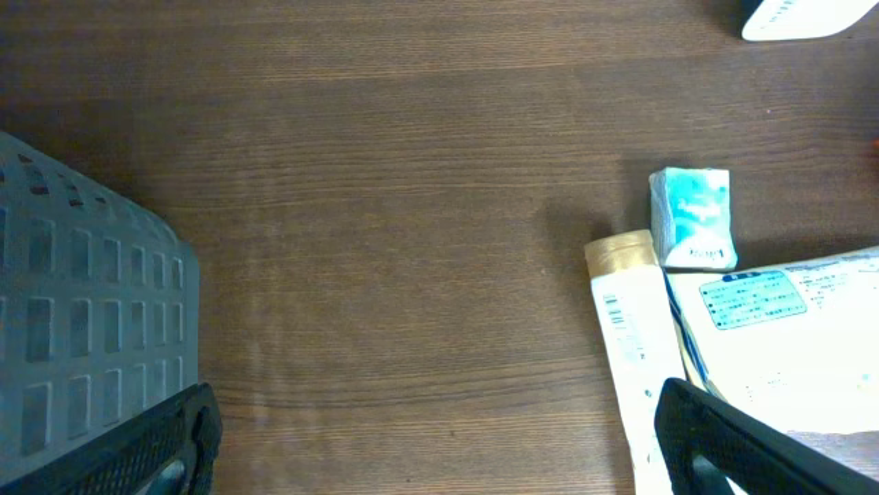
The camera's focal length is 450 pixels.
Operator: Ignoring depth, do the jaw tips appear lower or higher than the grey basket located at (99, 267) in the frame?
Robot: lower
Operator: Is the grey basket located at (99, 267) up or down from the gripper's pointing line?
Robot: down
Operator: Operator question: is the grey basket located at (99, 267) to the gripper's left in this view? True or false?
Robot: true
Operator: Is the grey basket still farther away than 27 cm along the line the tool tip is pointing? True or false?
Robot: false
